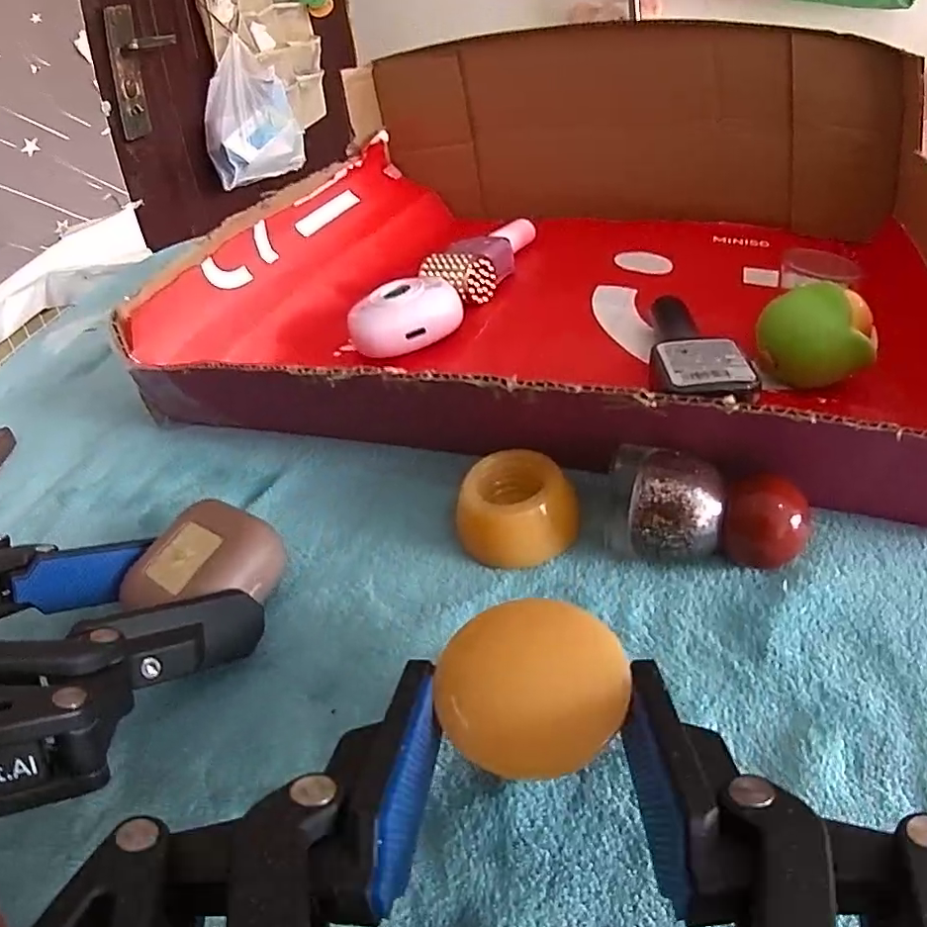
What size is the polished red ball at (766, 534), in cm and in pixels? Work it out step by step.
Actual span ~ 2.5 cm
Edges: (762, 569), (773, 476)
Apparent span = sqrt((773 - 762)**2 + (569 - 476)**2) = 94 px
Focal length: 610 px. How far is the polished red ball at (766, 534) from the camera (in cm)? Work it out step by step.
Distance = focal length * actual span / apparent span = 610 * 2.5 / 94 = 16.2 cm
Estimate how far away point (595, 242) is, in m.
0.337
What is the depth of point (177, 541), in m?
0.159
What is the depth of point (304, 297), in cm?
29.6
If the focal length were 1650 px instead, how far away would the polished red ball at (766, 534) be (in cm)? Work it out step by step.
Distance = focal length * actual span / apparent span = 1650 * 2.5 / 94 = 43.9 cm
